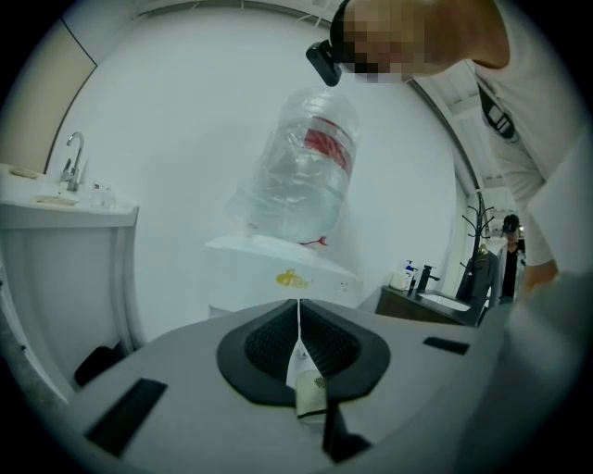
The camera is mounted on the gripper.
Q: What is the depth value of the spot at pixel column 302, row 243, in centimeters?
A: 30.6 centimeters.
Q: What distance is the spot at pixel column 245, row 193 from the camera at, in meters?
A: 0.267 meters.
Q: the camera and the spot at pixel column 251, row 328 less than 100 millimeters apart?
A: Yep.
